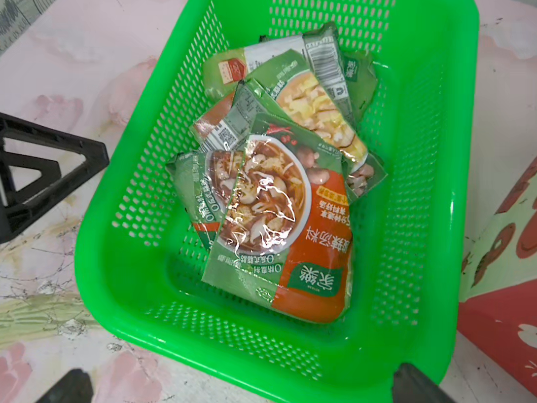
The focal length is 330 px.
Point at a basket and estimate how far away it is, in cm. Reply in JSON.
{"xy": [404, 12], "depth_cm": 33.8}
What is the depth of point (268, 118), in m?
0.30
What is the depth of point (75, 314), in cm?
33.0
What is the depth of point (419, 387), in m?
0.08
